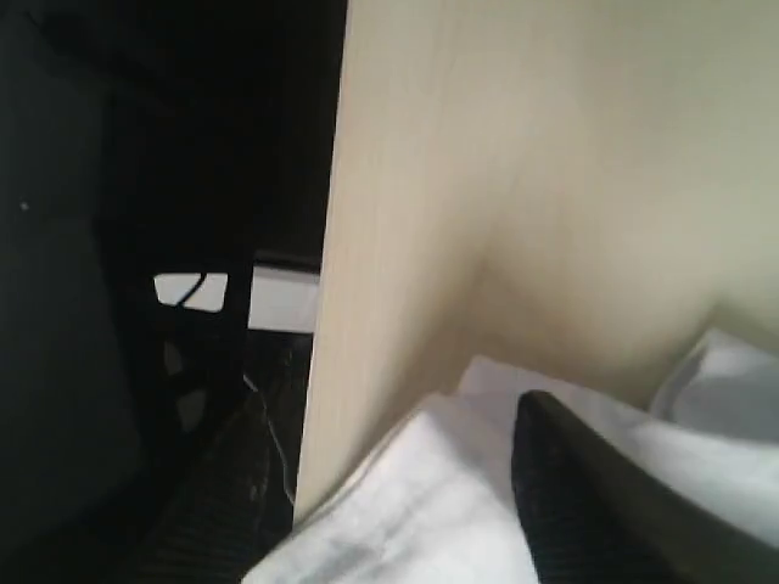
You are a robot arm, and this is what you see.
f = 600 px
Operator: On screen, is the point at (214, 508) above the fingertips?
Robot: No.
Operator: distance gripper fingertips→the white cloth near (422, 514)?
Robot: About 7.3 cm.
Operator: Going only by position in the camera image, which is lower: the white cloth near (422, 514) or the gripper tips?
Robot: The white cloth near (422, 514).
